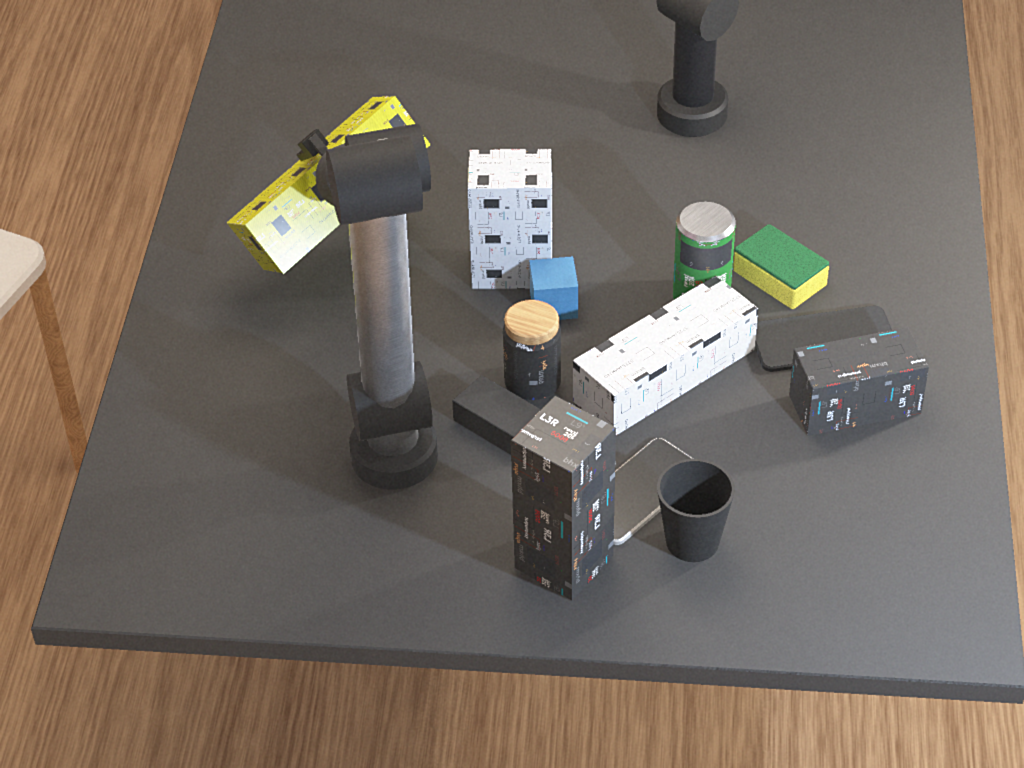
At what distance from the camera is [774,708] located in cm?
304.5

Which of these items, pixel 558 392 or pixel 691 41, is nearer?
pixel 558 392

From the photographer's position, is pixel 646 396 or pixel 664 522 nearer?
pixel 664 522

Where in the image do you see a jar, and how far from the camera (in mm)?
(532, 350), 2310 mm

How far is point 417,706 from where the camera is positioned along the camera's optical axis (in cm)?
306.0

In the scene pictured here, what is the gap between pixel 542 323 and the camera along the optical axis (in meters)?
2.31

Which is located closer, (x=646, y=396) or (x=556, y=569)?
(x=556, y=569)

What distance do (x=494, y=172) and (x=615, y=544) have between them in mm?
458

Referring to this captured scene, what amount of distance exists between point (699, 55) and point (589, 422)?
700 mm

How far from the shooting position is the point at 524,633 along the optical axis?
215.0cm

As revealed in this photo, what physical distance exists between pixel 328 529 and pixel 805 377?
0.53m

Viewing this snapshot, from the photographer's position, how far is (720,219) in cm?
239.1

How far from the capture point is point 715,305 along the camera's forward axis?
2.38 metres

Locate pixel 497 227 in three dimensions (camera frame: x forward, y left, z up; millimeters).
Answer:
(2428, 16, 177)

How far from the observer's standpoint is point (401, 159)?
6.435 ft

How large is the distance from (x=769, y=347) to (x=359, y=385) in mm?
487

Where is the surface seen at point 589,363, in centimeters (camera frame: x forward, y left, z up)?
(231.8, -8.4, 2.2)

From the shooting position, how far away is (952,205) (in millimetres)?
2582
